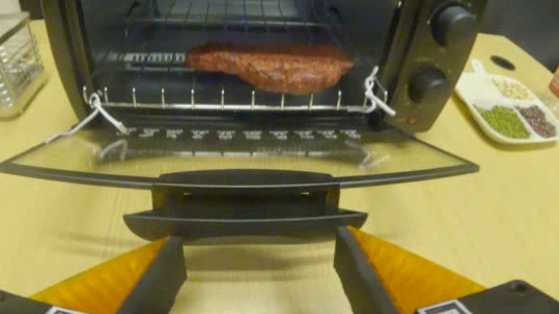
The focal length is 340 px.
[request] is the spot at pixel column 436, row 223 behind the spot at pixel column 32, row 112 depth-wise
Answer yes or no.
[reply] no
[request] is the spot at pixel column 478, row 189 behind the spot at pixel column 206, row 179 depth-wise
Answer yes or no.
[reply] yes
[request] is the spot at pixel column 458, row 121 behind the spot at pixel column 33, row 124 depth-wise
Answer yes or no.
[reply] yes
